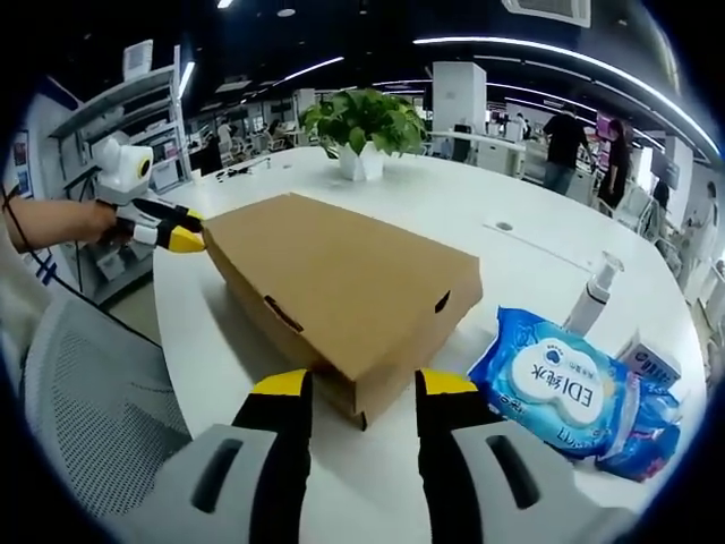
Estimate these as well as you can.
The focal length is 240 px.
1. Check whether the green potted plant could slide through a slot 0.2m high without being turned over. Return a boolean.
False
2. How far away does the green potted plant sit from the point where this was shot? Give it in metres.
The green potted plant lies at roughly 0.541m from the camera.
